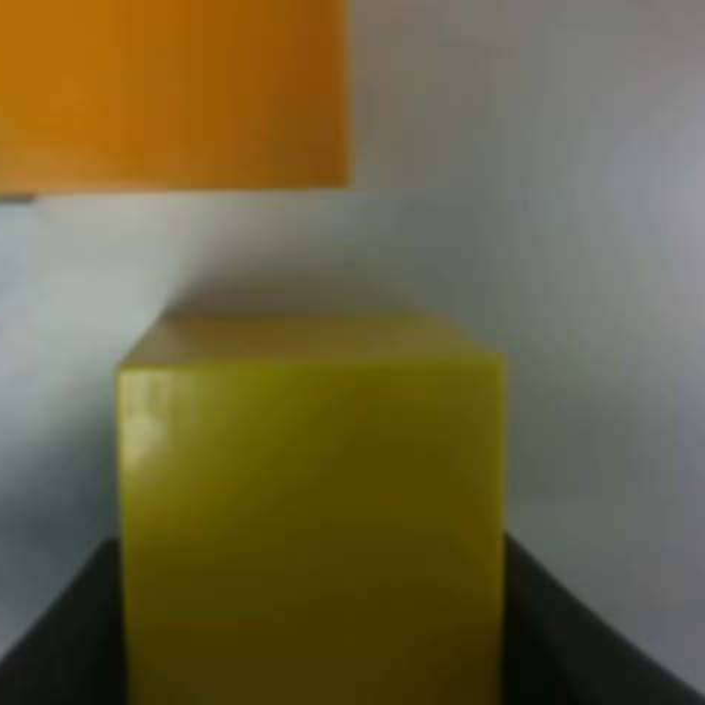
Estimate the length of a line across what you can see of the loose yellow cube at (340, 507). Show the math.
Real size ≈ 4.1 cm
Edges: (121, 507), (503, 507)
Size in the image = 503 - 121 = 382 px
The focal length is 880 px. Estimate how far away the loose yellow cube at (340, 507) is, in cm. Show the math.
Depth = focal length · real size / size in the image = 880 · 4.1 / 382 = 9.4 cm
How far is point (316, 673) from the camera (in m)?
0.098
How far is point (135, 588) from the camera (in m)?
0.097
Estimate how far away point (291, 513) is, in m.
0.095
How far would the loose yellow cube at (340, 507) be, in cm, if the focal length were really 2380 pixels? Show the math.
Depth = focal length · real size / size in the image = 2380 · 4.1 / 382 = 25.5 cm
